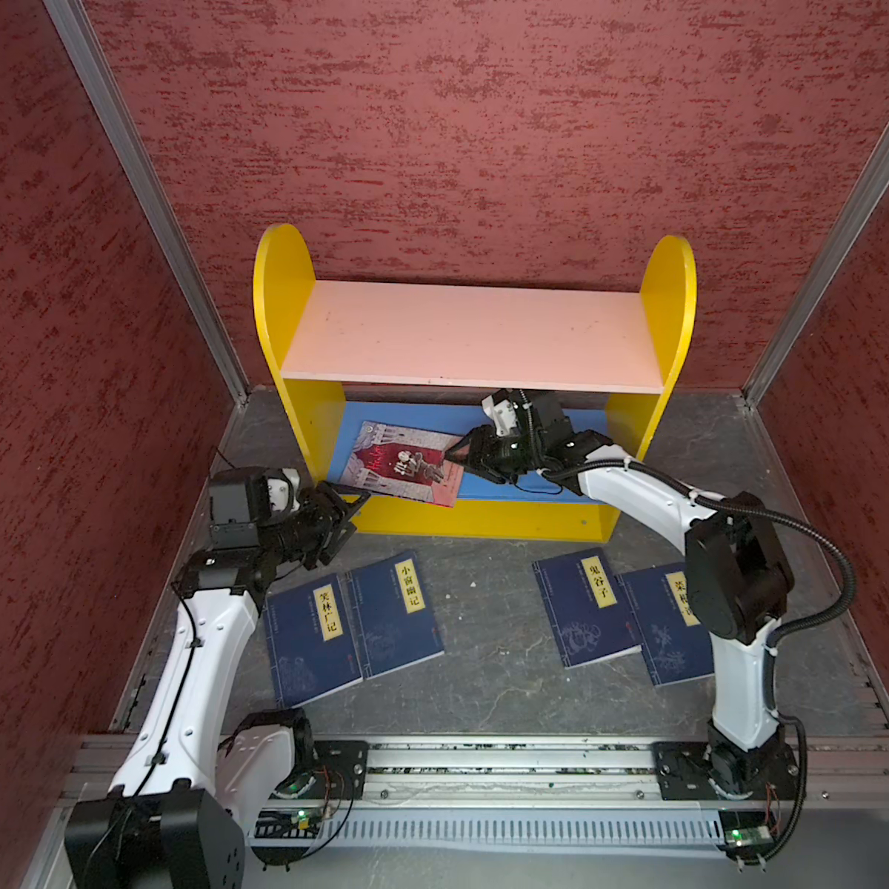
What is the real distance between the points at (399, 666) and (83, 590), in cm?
47.2
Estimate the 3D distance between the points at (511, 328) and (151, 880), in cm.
66.4
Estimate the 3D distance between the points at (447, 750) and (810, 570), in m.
0.724
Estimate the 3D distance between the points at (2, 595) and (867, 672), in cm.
125.4
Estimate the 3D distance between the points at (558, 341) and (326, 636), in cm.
59.0
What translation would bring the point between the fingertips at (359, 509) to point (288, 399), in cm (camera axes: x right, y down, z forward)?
-8.0, -15.7, -7.4
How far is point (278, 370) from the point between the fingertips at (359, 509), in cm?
23.6
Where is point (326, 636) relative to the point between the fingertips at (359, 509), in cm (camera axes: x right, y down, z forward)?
-6.9, 21.5, 7.2
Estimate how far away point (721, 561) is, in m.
0.521
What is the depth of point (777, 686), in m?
0.839
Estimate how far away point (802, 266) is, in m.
1.027
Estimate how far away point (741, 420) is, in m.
1.198
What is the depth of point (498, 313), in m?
0.764
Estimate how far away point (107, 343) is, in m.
0.823
